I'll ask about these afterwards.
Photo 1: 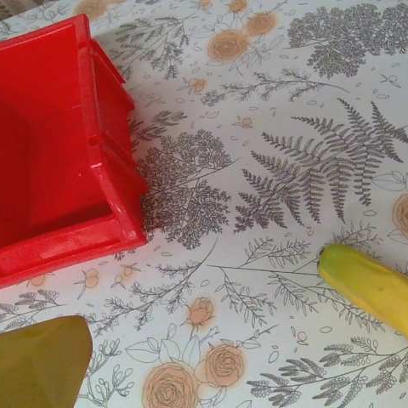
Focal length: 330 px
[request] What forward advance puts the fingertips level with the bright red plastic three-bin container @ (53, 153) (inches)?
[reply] 9.1 inches
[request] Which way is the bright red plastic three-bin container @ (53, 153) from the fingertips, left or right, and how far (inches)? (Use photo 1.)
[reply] left 7.3 inches
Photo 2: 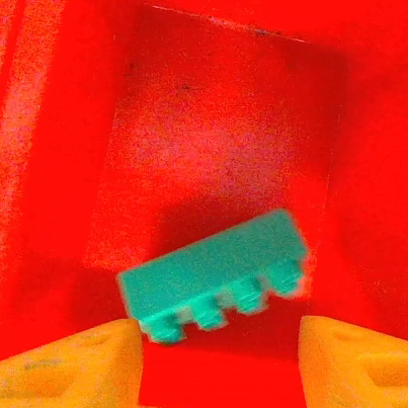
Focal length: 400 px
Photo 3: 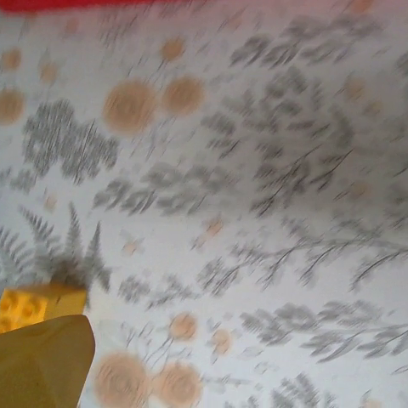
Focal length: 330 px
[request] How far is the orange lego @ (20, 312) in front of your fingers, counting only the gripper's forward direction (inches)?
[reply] 3.2 inches
